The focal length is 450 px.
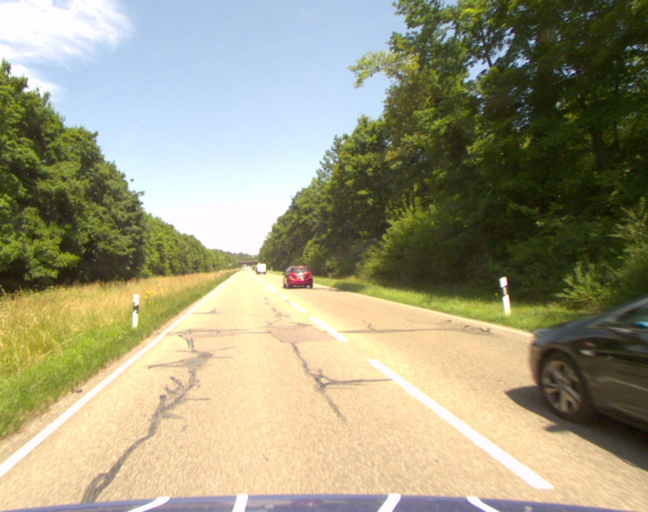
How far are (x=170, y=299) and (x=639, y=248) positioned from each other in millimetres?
17838

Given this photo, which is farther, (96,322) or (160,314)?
(160,314)

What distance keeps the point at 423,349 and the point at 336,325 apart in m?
3.94

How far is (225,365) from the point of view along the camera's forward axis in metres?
7.39

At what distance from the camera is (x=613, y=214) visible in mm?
18681

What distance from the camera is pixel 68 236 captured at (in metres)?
31.2

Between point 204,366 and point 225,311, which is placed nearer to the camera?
point 204,366

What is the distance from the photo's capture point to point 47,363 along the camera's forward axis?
7.36 meters

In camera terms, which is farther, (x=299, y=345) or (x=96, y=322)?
(x=96, y=322)

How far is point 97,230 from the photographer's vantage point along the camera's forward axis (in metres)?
35.6

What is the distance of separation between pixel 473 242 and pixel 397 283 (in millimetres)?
11320

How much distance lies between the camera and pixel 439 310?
49.5ft

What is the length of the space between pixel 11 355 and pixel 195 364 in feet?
9.72

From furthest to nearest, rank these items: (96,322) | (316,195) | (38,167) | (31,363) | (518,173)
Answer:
(316,195), (38,167), (518,173), (96,322), (31,363)

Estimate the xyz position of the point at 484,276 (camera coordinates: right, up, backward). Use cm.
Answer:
(646, -89, -2055)

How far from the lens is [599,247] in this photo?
16404 mm

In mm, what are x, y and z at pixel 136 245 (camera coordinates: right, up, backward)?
(-19455, 1070, -43552)

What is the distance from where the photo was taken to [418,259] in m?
28.3

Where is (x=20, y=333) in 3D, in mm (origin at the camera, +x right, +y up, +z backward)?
(-5526, -1404, -7273)

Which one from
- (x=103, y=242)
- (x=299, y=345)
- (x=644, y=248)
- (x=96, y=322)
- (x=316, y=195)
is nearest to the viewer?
(x=299, y=345)

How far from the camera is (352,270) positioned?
44.7 m

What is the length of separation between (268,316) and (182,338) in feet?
19.1

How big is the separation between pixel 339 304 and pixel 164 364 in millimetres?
13241
